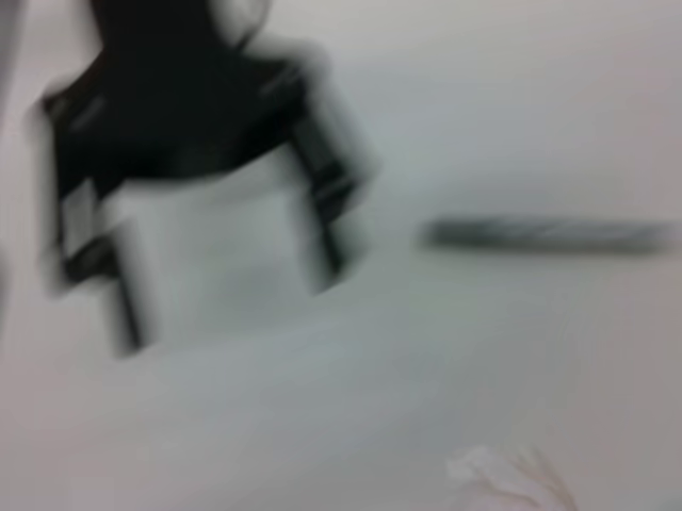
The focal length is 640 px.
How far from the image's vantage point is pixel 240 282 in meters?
0.317

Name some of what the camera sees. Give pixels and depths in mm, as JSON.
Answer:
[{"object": "white paper ball", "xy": [502, 479], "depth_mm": 254}]

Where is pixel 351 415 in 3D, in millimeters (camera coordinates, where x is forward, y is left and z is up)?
(275, -1, -68)

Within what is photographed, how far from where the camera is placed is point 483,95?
367 millimetres

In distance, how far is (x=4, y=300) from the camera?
12.90 inches

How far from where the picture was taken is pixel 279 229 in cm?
33.2

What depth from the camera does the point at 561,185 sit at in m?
0.326

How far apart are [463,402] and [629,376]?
0.069 metres

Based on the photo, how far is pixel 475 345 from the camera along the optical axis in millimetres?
285

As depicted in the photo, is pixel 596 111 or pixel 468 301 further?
pixel 596 111

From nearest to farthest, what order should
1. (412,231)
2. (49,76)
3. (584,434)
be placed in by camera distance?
(584,434)
(412,231)
(49,76)

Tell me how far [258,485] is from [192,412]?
45 millimetres

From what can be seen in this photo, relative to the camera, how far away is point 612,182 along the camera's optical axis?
324 mm

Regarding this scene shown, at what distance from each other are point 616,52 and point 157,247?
278 mm

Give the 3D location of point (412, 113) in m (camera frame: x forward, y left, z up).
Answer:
(0.366, -0.037, 0.081)

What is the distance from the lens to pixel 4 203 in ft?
1.194

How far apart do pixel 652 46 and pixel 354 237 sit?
8.18 inches

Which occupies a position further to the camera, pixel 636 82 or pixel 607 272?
pixel 636 82
